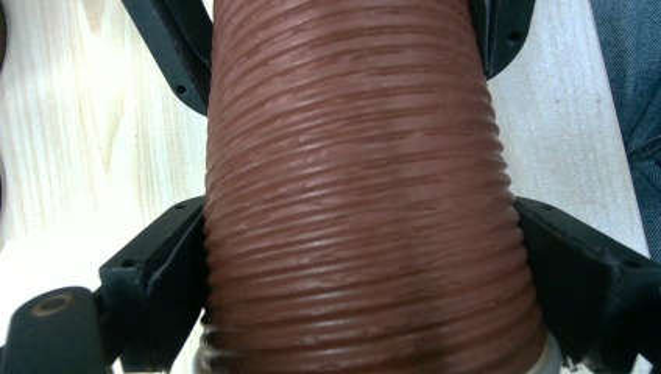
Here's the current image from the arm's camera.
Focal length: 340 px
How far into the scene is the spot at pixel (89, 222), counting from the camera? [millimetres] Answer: Roughly 199 millimetres from the viewpoint.
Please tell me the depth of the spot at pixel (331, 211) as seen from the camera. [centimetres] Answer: It's roughly 5.6 centimetres from the lens.
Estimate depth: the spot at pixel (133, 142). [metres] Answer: Roughly 0.195 metres from the viewpoint.
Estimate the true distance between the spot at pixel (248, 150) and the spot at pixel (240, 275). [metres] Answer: approx 0.023 metres
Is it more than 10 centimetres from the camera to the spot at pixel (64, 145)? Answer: yes
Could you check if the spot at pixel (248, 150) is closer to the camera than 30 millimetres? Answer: no
